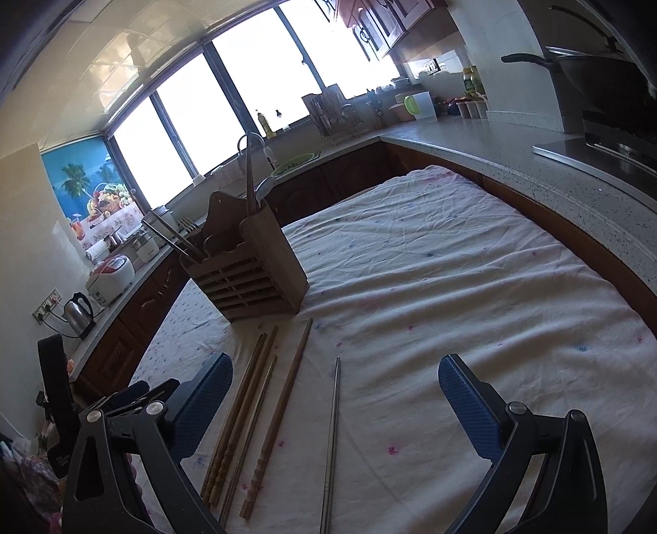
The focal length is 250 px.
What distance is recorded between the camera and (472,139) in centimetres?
48.3

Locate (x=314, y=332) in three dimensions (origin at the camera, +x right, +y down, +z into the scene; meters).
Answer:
(-0.022, 0.058, 0.285)

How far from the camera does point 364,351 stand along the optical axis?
0.234 m

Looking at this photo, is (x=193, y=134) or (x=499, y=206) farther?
(x=193, y=134)

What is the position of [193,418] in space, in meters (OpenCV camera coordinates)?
(-0.049, 0.048, 0.069)

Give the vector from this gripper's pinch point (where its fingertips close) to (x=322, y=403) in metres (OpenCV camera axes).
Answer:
(-0.011, 0.071, 0.077)

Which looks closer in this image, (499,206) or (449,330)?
(449,330)

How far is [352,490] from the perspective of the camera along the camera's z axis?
0.435 feet

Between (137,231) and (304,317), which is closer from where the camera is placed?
(304,317)

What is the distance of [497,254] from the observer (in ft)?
0.809

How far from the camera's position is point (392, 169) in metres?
1.206

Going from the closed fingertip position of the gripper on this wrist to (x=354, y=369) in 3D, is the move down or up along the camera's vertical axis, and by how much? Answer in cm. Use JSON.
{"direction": "down", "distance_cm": 4.3}

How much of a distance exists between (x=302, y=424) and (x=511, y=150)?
1.787 ft

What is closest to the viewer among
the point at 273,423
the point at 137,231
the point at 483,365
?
the point at 483,365

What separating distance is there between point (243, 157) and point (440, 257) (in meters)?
1.813

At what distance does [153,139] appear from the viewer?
160.6 cm

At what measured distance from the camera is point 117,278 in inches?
38.75

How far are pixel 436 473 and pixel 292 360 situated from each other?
0.616ft

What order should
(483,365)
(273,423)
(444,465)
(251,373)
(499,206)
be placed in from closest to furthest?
1. (444,465)
2. (483,365)
3. (273,423)
4. (251,373)
5. (499,206)

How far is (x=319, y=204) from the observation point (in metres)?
1.353

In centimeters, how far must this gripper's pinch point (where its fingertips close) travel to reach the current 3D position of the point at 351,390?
9.6

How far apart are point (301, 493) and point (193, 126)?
7.922 feet

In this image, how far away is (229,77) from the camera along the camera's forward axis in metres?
1.407

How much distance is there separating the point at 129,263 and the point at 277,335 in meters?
1.354

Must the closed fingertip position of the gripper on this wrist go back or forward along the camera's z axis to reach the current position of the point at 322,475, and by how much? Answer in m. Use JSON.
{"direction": "forward", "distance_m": 0.021}

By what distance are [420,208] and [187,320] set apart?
51.5cm

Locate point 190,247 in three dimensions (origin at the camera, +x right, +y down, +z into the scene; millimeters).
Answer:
(-214, -52, 334)
